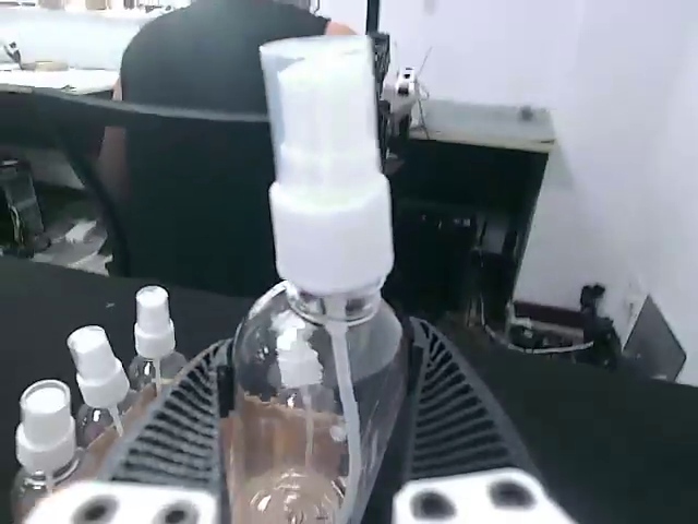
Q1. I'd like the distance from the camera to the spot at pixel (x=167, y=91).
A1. 2.5 ft from the camera.

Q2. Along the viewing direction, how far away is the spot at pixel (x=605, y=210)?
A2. 5.2 ft from the camera.

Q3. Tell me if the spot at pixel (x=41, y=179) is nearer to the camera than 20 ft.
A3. yes

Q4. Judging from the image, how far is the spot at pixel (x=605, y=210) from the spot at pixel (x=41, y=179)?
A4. About 7.4 ft, straight-line.

